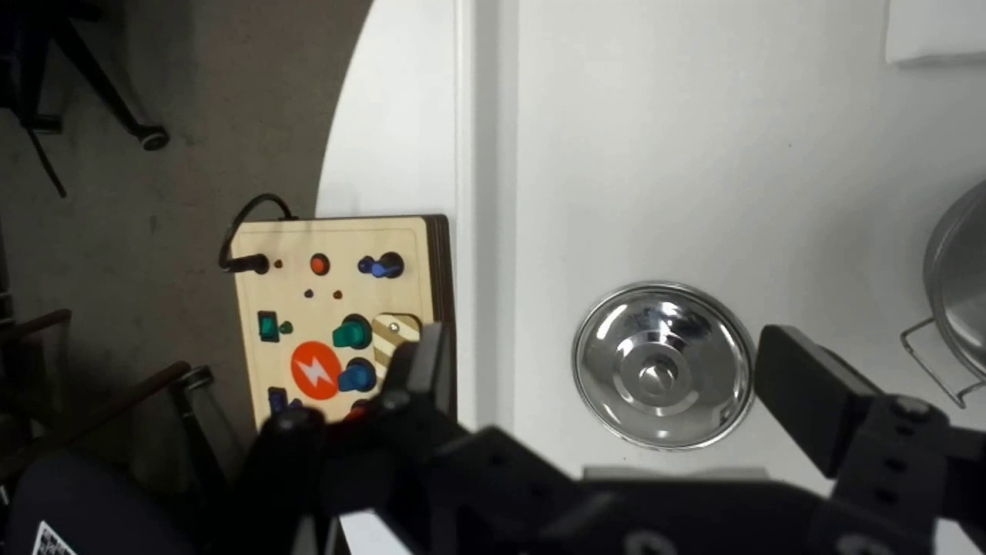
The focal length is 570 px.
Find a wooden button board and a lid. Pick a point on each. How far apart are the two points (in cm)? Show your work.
Wooden button board: at (347, 295), depth ≈ 35.1 cm
Lid: at (662, 349), depth ≈ 30.0 cm
Difference in the image plane ≈ 18.2 cm
Depth difference = 35.1 − 30.0 = 5.1 cm
Distance = √(difference in the image plane² + depth difference²) = √(18.2² + 5.1²) = 18.9 cm
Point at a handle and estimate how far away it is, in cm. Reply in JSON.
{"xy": [957, 398], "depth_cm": 25.2}
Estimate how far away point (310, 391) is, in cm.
37.6
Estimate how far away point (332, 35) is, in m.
1.20
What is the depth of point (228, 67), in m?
1.32
